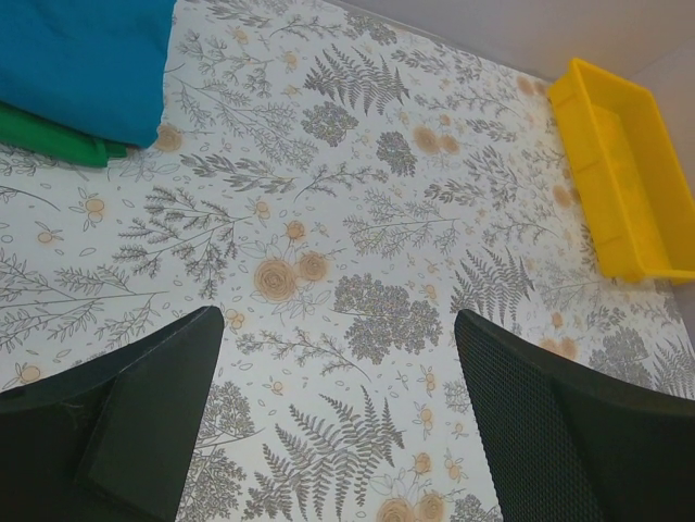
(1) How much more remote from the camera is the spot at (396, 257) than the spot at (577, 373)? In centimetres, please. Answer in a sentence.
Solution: It's 37.5 centimetres farther away.
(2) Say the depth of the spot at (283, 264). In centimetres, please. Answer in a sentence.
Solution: It's roughly 39.5 centimetres from the lens.
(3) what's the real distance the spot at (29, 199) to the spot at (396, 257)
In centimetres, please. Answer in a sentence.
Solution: They're about 33.0 centimetres apart.
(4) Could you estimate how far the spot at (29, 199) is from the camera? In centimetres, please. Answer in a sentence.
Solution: I'd estimate 31.3 centimetres.
